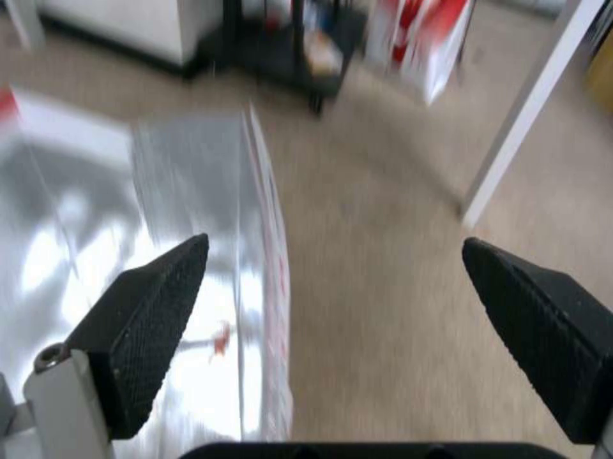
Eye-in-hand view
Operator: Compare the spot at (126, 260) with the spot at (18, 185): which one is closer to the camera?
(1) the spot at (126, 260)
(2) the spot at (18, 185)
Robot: (2) the spot at (18, 185)
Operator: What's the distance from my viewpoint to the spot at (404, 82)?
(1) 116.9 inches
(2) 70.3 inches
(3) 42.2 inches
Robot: (3) 42.2 inches
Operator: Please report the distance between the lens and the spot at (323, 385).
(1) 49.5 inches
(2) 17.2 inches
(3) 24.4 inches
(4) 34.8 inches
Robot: (2) 17.2 inches
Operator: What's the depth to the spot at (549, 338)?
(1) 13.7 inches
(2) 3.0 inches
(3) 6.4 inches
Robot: (2) 3.0 inches
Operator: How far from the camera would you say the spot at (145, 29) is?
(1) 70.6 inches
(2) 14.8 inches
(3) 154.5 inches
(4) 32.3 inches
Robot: (4) 32.3 inches
